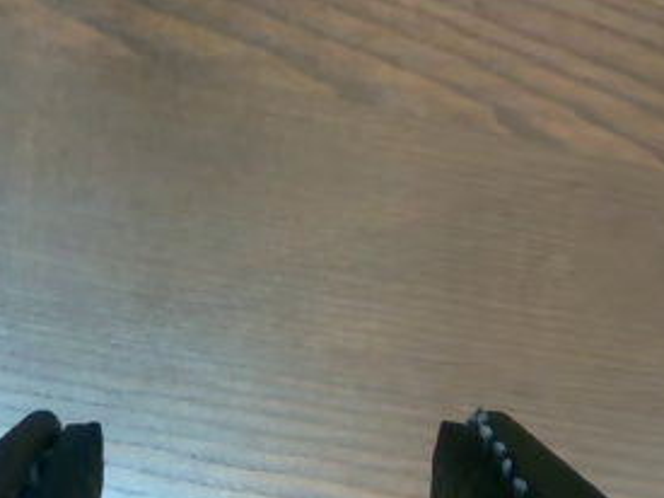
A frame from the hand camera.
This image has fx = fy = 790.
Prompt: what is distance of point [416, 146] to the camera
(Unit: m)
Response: About 0.363 m.

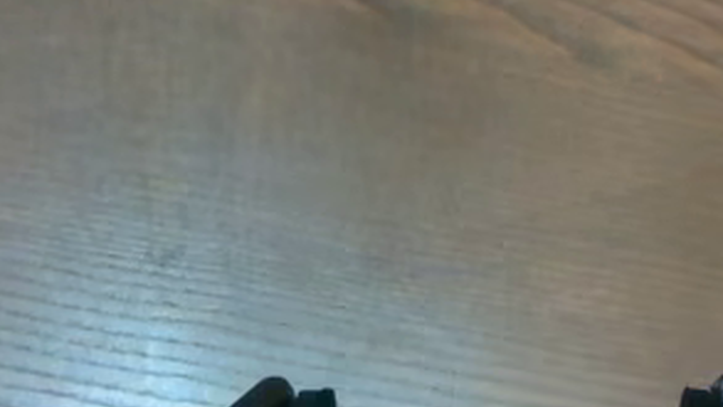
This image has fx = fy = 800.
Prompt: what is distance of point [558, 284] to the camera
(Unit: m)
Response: About 0.344 m.

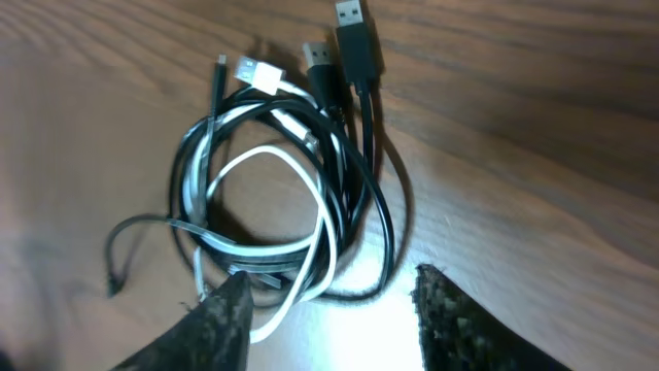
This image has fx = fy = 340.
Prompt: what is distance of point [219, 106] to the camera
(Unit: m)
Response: About 0.190 m.

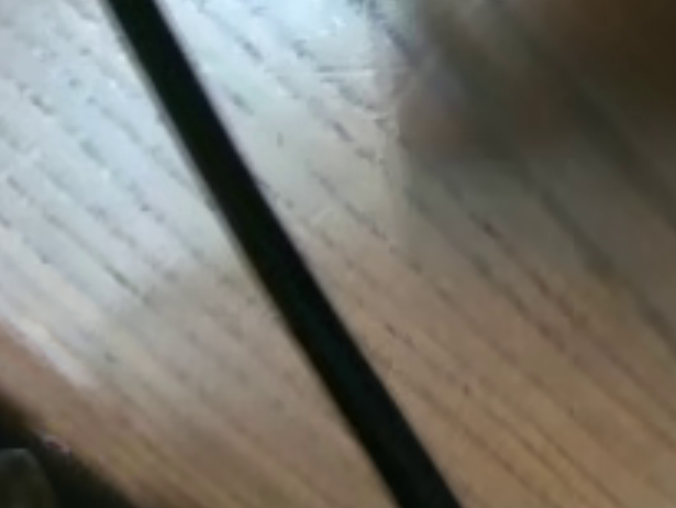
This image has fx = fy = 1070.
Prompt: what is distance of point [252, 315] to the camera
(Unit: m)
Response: About 0.146 m.

